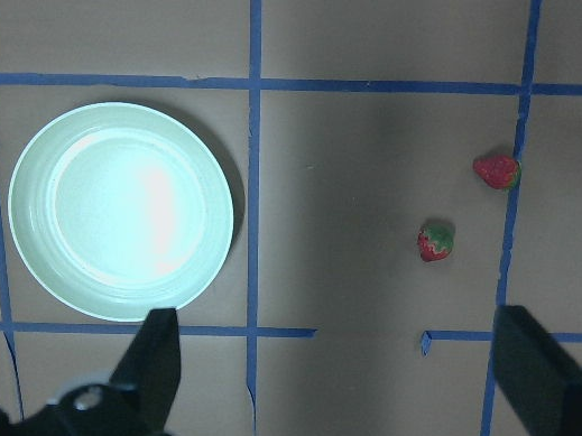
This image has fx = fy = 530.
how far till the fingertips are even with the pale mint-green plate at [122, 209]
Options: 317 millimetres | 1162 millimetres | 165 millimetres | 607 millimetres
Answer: 317 millimetres
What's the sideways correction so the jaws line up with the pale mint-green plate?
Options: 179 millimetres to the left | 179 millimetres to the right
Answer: 179 millimetres to the left
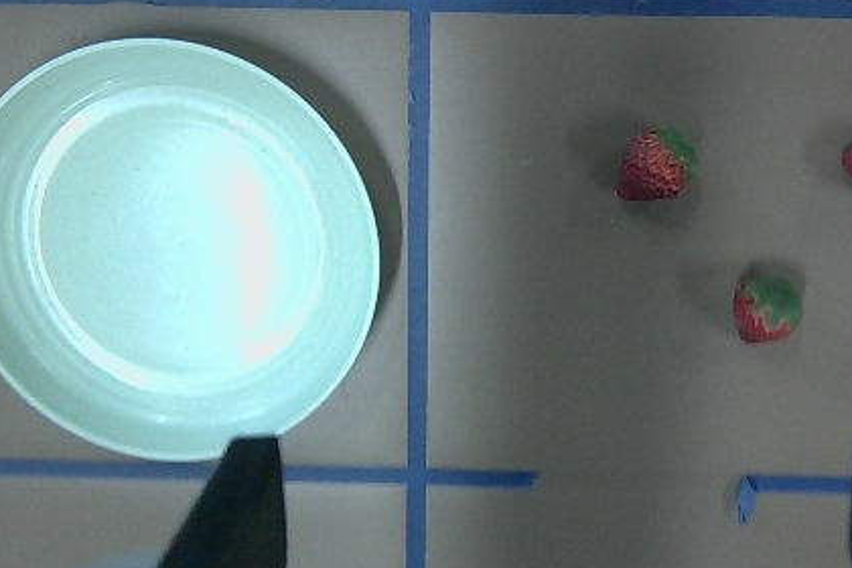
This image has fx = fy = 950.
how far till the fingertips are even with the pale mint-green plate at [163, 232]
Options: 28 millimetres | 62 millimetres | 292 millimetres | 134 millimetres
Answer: 292 millimetres
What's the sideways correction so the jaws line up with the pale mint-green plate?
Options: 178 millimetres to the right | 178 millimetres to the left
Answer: 178 millimetres to the left
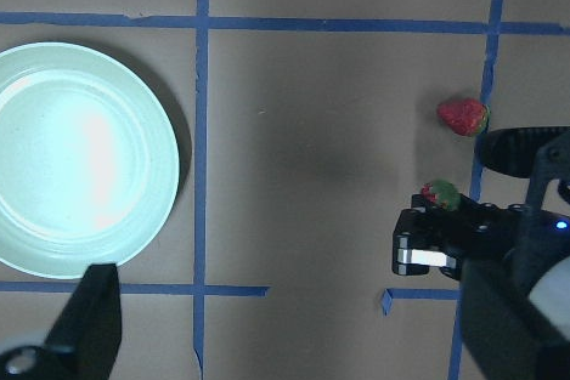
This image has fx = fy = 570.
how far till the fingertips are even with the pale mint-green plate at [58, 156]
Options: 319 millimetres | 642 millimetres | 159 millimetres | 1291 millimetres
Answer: 319 millimetres
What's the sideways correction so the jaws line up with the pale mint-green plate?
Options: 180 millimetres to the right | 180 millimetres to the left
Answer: 180 millimetres to the left
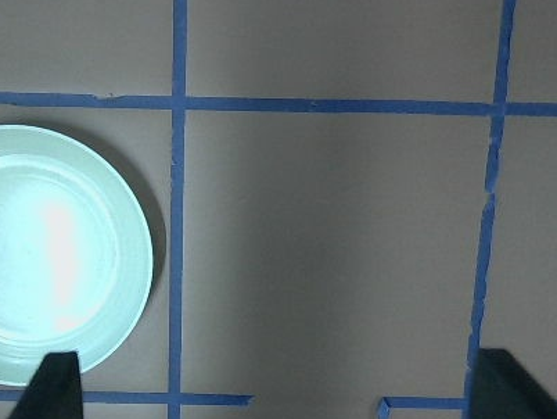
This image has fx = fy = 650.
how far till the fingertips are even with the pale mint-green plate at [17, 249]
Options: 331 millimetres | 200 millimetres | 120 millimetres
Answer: 331 millimetres
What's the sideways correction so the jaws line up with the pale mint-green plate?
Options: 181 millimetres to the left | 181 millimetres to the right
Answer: 181 millimetres to the left
